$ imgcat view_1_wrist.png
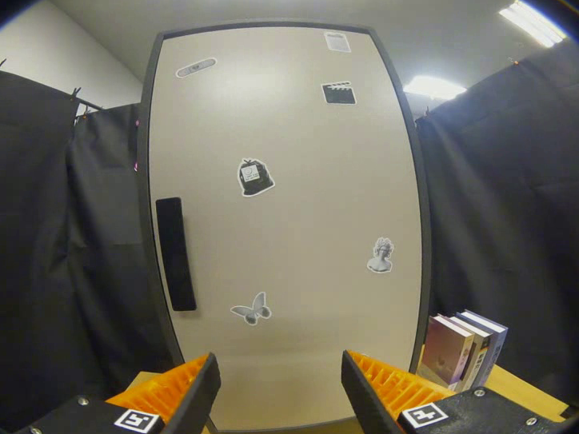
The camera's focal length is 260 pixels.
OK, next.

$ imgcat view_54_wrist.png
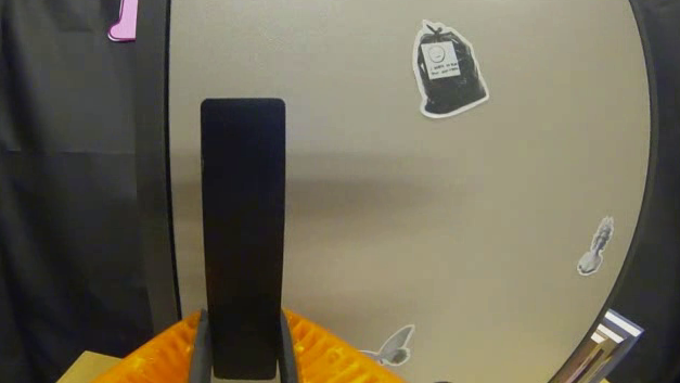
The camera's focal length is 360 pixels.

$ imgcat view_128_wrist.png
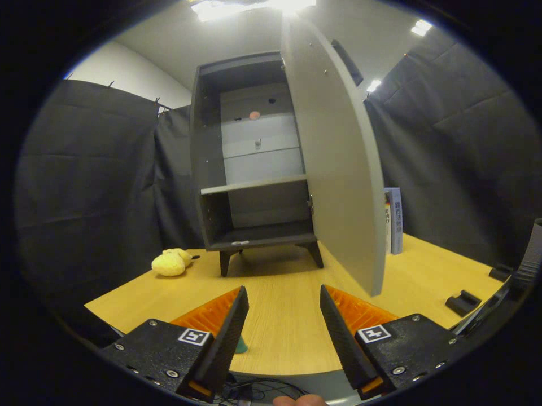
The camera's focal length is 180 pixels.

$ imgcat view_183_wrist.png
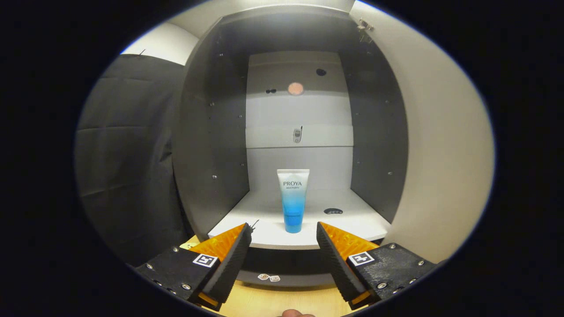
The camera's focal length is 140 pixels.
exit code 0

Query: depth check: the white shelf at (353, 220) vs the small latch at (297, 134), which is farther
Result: small latch
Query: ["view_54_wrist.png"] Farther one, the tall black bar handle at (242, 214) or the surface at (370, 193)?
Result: surface at (370, 193)
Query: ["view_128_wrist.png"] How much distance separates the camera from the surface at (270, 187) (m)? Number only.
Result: 0.786
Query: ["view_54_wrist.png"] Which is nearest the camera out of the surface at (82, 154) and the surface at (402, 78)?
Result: surface at (402, 78)
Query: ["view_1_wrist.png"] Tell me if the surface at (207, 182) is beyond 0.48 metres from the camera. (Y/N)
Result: N
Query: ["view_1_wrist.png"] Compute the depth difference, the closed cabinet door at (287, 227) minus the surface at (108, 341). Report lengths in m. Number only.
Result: -0.447
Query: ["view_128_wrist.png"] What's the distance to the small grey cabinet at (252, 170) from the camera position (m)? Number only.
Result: 0.812
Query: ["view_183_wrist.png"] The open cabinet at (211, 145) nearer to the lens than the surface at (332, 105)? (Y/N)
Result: Y
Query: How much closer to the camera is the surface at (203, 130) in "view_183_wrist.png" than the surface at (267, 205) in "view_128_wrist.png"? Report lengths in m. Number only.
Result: 0.575
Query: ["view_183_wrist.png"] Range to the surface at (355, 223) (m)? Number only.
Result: 0.247
